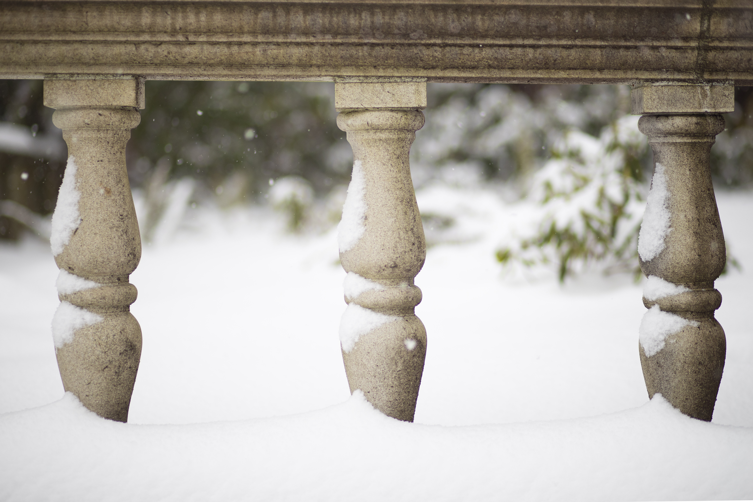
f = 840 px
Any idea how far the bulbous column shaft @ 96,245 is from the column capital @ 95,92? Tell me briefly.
0.24 m or so.
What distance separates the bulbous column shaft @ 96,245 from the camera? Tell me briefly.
I'd say 1.30 m.
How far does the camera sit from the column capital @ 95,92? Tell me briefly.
About 1.31 m from the camera.
